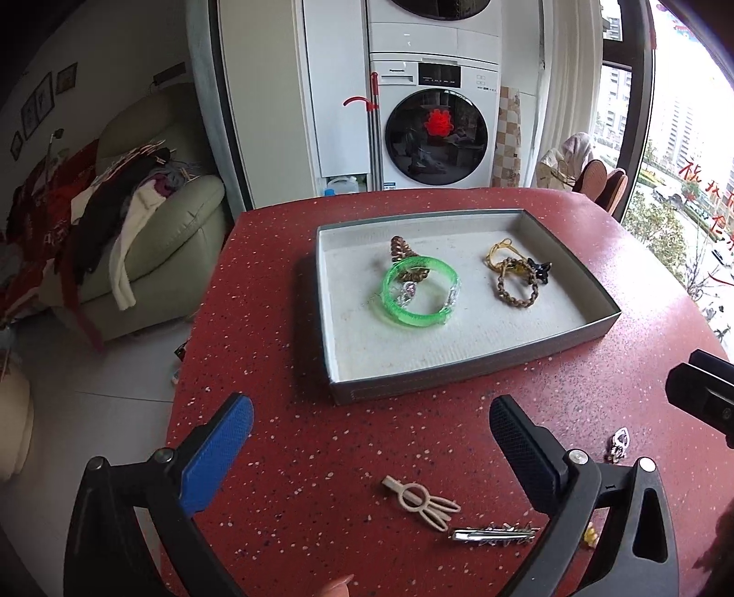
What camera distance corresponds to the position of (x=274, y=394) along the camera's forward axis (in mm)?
214

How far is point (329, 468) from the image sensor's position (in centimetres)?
16.8

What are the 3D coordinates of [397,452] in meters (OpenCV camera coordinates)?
(0.021, 0.105, 0.174)

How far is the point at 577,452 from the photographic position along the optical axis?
5.9 centimetres

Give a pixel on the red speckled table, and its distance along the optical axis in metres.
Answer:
(275, 285), 0.313 metres

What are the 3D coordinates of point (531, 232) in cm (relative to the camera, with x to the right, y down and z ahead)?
(22.8, -9.5, 33.9)

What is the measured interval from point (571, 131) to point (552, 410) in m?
1.331

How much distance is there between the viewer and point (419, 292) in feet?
0.923

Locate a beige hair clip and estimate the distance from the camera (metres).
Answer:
[420,501], 0.145 metres

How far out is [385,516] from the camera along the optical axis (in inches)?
5.56

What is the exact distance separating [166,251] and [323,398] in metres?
0.811

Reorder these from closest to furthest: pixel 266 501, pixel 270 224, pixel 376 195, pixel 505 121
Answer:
1. pixel 266 501
2. pixel 270 224
3. pixel 376 195
4. pixel 505 121

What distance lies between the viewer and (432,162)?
1217 millimetres

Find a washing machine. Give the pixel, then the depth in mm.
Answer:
[434, 124], 1085 mm

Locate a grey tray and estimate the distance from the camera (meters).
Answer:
[459,368], 0.189 meters

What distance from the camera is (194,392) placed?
0.216 meters

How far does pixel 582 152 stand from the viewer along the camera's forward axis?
2.481 ft

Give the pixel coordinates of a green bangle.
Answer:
(416, 290)

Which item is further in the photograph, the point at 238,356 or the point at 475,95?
the point at 475,95

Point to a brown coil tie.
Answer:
[406, 253]

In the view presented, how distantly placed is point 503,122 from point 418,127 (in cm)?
47.1

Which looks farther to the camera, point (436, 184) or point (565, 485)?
point (436, 184)

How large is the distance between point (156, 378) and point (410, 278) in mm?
1059
